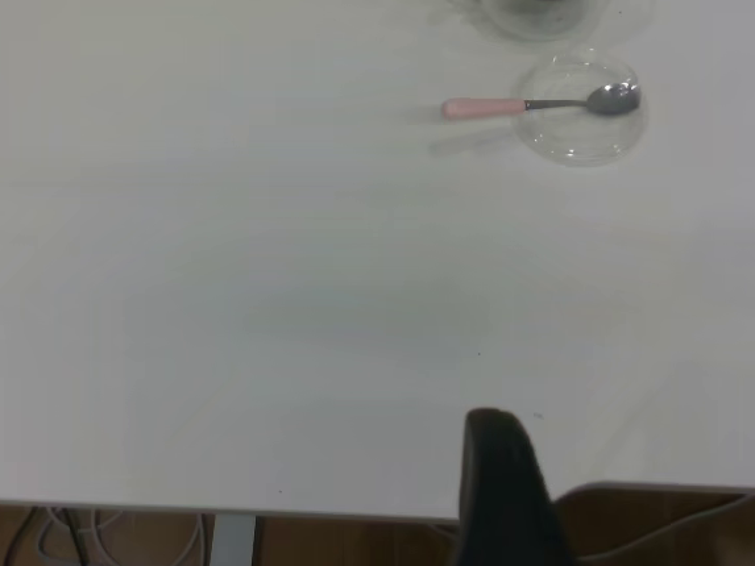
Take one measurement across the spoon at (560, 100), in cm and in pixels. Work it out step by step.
Physical size ~ 13.1 cm
Endpoints: (443, 105), (639, 98)
Apparent size = sqrt((639 - 443)**2 + (105 - 98)**2) = 196 px
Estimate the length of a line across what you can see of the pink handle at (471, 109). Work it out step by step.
Physical size ~ 5.6 cm
Endpoints: (442, 109), (525, 109)
Apparent size = 525 - 442 = 83 px
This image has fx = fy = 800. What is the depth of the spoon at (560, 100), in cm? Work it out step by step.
Distance from the camera = focal length * physical size / apparent size = 800 * 13.1 / 196 = 53.5 cm
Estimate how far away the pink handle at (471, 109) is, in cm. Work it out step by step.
Distance from the camera = focal length * physical size / apparent size = 800 * 5.6 / 83 = 54.0 cm
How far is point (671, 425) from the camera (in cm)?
46.0
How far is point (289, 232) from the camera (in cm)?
52.3
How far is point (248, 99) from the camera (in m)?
0.570
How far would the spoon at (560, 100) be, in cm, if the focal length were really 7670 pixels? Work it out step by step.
Distance from the camera = focal length * physical size / apparent size = 7670 * 13.1 / 196 = 512.6 cm
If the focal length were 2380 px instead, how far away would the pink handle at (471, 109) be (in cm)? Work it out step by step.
Distance from the camera = focal length * physical size / apparent size = 2380 * 5.6 / 83 = 160.6 cm
